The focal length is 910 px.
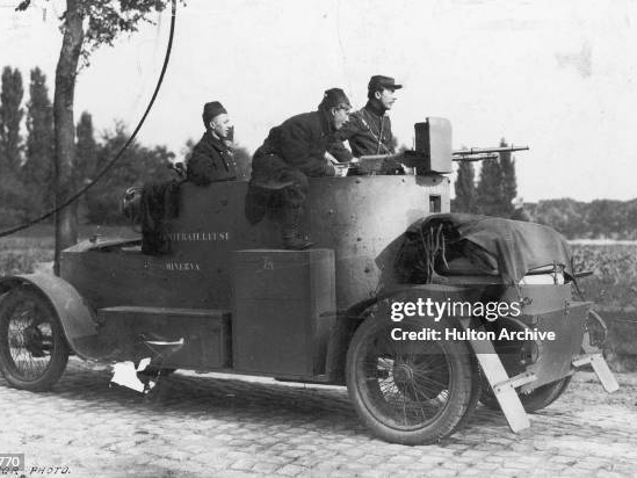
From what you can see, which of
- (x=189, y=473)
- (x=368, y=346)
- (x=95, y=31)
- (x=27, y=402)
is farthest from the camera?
(x=95, y=31)

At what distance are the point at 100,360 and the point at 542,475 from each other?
3721mm

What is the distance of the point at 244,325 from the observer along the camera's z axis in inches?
257

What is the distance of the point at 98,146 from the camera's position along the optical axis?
2006 inches

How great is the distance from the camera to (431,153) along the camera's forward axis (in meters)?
6.51

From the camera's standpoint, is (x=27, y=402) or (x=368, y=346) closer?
(x=368, y=346)

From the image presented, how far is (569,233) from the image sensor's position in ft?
67.5

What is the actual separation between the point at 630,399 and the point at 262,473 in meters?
3.59

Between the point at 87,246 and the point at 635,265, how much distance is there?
10297 mm

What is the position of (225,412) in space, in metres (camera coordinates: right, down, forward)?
(-0.72, 1.35, 7.04)

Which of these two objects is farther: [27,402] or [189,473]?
[27,402]

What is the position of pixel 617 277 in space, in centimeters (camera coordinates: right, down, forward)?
(470, 61, 1425)

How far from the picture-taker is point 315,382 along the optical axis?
6316 millimetres

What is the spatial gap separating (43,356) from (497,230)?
4.22 m

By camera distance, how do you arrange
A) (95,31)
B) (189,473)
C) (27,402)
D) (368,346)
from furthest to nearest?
(95,31) > (27,402) > (368,346) > (189,473)

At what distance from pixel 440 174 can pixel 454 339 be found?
146 cm

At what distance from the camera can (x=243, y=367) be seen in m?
6.56

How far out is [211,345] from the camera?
669cm

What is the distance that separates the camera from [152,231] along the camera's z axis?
24.3 ft

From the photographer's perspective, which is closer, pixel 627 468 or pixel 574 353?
pixel 627 468

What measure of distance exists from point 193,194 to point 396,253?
1.79 metres

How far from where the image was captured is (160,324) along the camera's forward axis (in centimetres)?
699

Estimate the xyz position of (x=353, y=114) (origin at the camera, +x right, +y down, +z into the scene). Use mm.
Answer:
(300, -1077, 7826)
